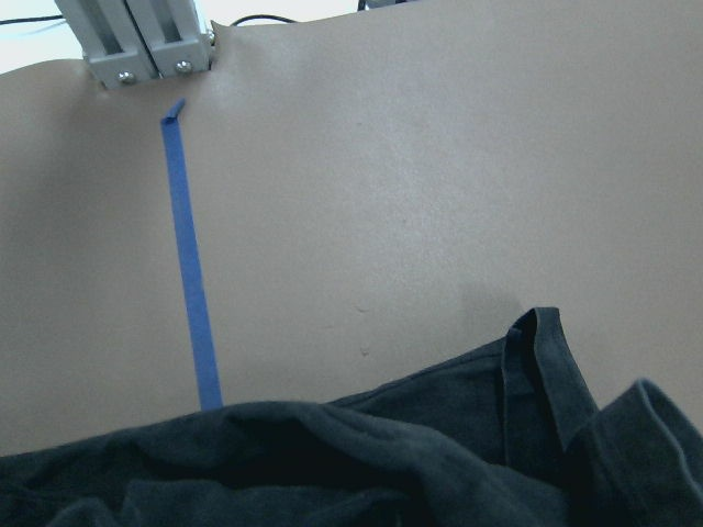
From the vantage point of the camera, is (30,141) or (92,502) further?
(30,141)

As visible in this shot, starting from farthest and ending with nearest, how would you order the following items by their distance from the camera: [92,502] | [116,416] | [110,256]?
[110,256], [116,416], [92,502]

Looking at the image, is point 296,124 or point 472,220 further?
point 296,124

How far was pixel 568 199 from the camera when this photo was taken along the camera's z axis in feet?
0.899

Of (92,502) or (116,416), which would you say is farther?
(116,416)

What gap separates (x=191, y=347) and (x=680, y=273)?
24.6cm

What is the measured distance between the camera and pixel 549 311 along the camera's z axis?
9.63 inches

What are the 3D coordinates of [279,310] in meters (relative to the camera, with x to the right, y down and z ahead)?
(-0.036, 0.024, 0.248)

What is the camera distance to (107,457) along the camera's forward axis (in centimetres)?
21.6

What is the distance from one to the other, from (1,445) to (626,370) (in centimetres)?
28.6

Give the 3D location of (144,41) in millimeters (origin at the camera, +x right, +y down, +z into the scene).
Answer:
(-114, -121, 278)

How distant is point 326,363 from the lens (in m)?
0.238

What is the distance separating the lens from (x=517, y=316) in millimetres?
248

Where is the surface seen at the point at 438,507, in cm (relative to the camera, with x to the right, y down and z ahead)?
(3.3, 9.3, 19.3)

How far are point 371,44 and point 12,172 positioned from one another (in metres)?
0.219

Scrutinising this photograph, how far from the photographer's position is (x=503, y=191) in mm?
276

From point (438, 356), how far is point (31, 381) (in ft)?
0.621

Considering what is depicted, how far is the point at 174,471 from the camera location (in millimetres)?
214

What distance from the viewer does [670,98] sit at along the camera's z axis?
302 mm

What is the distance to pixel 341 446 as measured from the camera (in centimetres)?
20.9

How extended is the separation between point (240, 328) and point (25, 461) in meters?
0.104

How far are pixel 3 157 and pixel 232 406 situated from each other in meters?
0.194

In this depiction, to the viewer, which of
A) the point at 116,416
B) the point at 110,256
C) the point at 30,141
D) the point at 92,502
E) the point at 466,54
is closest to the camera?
the point at 92,502
